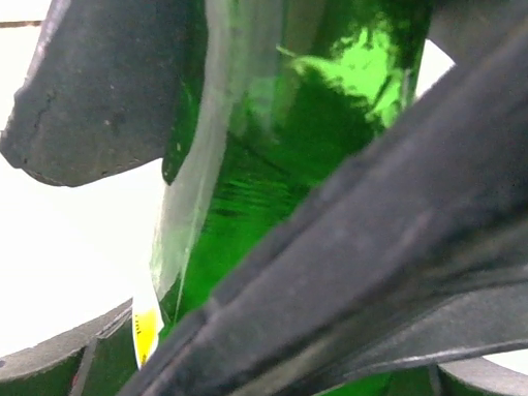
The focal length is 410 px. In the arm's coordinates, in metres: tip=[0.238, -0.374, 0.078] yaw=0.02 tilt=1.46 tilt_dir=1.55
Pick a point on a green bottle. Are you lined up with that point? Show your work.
Green bottle: at (291, 81)
Going straight down, the gripper lands at: (227, 347)
Error right in the image: about -0.028 m (as if seen from straight overhead; perspective puts the point's pixel right of the landing spot)
Error up in the image: about -0.017 m (as if seen from straight overhead; perspective puts the point's pixel above the landing spot)
Image right, in the arm's axes = (cos(yaw), sin(yaw)) = (cos(0.02), sin(0.02)) = (1.000, 0.020)
Image up, in the arm's axes = (-sin(yaw), cos(yaw)) = (-0.020, 1.000)
Move = error right * image right + error up * image up = -0.028 * (1.000, 0.020) + (-0.017) * (-0.020, 1.000) = (-0.028, -0.018) m
Goal = tip + move = (0.238, -0.374) + (-0.028, -0.018) = (0.210, -0.392) m
Distance to move = sqrt((-0.028)^2 + (-0.018)^2) = 0.033 m
Lined up (within 0.02 m)? 0.033 >= 0.02, so no
